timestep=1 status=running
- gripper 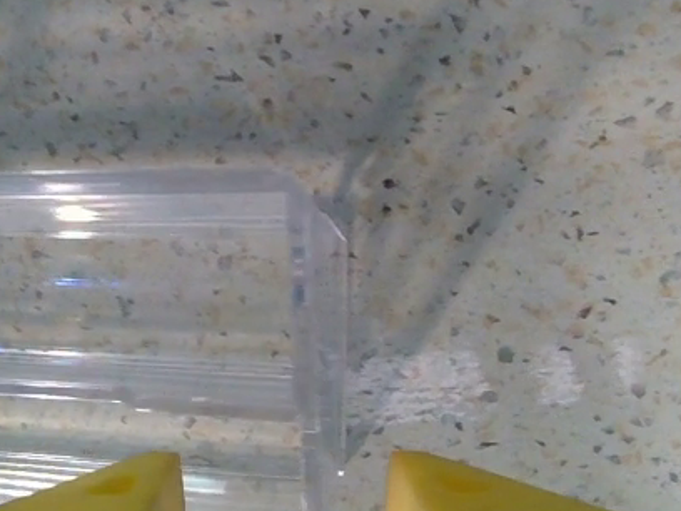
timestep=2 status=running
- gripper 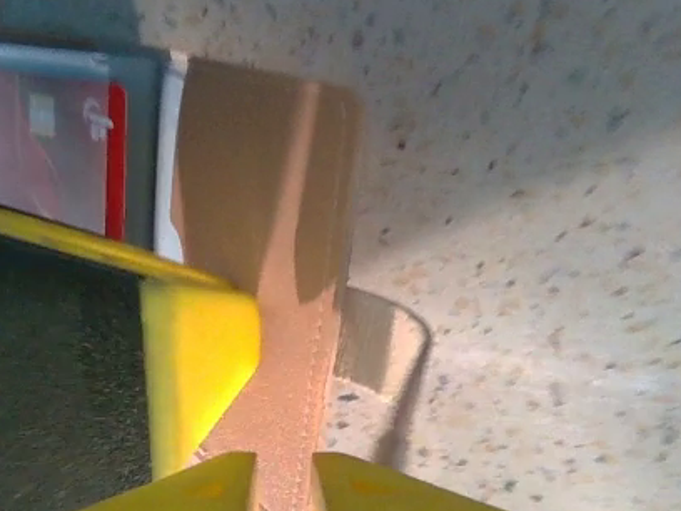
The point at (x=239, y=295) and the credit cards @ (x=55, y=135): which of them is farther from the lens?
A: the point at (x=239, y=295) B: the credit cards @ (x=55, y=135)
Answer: B
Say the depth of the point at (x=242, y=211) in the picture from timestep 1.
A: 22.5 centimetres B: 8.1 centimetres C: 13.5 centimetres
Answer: C
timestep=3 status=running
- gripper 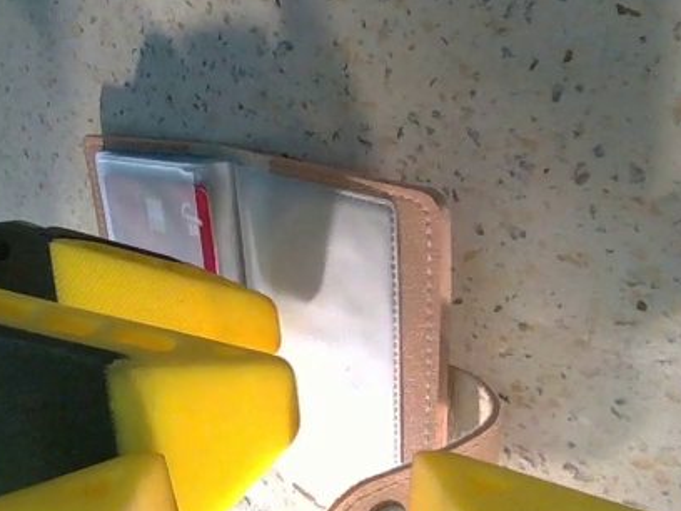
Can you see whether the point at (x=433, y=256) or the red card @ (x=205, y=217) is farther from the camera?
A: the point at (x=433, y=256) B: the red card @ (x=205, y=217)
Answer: B
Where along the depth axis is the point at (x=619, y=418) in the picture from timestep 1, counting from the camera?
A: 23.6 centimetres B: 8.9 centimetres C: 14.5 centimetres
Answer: C
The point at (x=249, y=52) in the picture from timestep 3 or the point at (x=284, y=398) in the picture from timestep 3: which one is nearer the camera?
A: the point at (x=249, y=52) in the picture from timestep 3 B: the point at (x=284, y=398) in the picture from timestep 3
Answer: B
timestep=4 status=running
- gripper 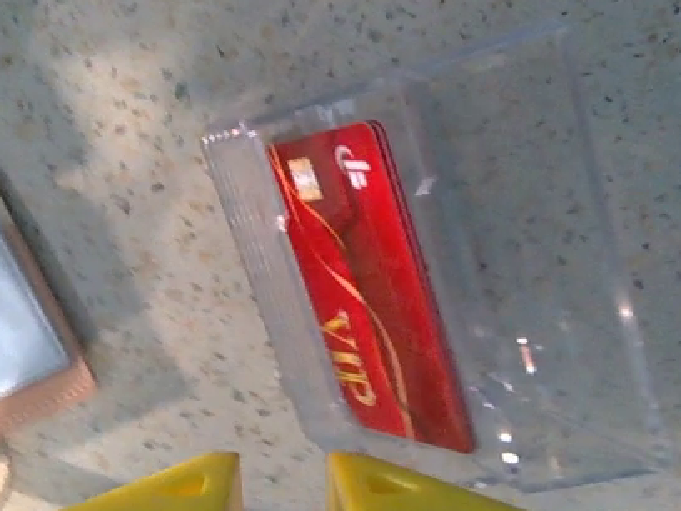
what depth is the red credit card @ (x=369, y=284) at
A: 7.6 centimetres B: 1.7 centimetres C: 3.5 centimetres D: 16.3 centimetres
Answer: D
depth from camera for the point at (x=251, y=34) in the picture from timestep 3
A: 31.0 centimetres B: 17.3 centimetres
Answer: B
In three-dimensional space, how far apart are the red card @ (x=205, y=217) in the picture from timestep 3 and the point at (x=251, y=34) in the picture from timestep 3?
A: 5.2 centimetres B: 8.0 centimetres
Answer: A
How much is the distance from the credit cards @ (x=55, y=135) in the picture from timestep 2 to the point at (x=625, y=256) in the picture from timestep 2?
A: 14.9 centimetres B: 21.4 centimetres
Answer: A
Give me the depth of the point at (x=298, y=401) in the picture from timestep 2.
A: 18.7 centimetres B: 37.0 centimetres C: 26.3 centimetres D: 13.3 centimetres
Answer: A
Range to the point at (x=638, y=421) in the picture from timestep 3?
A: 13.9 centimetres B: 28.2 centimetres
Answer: A
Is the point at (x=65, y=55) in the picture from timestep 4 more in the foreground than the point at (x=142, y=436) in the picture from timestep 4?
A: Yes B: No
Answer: A
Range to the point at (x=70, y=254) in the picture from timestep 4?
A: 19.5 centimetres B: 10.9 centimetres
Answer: A
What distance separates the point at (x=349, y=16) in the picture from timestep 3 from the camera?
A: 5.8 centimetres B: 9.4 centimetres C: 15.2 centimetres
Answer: C
